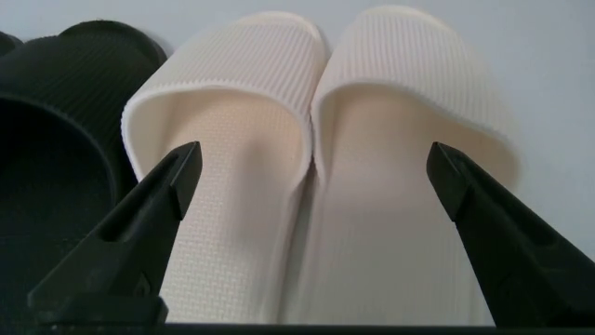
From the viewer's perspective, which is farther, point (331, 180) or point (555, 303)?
point (331, 180)

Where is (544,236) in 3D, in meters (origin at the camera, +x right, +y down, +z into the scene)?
(0.064, 0.018, 0.077)

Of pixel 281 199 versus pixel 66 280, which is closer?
pixel 66 280

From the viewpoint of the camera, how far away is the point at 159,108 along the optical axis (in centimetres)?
15.8

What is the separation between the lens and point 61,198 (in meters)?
0.158

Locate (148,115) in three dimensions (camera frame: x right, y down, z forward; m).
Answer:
(-0.074, -0.025, 0.153)

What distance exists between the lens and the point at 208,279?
0.150 metres

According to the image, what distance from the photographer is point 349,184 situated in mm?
168

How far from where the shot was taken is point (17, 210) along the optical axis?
0.157 m

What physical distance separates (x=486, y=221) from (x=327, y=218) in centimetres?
8.6

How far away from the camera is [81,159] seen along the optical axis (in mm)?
165

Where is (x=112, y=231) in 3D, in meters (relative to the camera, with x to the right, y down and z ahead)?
(-0.048, 0.017, 0.079)

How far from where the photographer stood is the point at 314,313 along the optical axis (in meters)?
0.146

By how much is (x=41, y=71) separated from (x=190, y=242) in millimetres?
115

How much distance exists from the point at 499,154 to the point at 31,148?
0.806 ft

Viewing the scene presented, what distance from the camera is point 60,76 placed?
0.153 metres

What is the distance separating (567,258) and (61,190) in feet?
0.683

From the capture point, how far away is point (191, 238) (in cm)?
15.5

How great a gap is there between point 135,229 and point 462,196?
0.322 feet

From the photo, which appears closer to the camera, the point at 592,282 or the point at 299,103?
the point at 592,282

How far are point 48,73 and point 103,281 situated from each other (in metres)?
0.142
